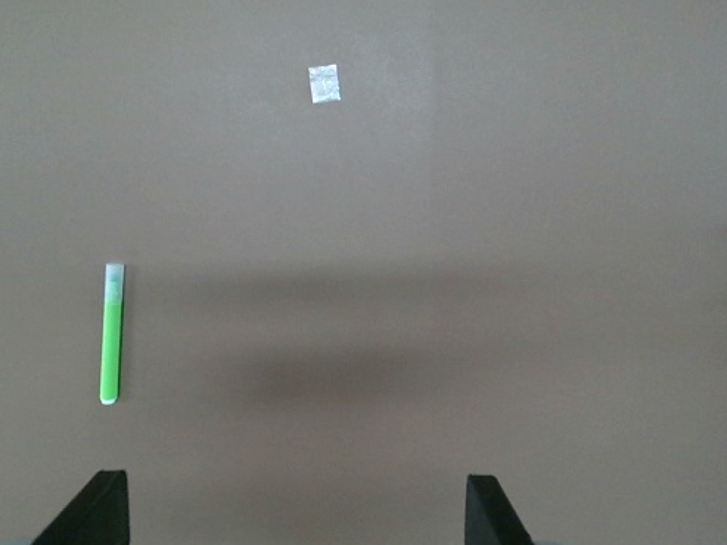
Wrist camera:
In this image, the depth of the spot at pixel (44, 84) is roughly 468 millimetres.
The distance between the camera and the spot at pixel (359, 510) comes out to 553 millimetres.
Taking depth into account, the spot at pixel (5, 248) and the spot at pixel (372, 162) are 335 millimetres apart.
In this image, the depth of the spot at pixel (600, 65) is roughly 485 millimetres.
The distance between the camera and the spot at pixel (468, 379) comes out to 532 millimetres.
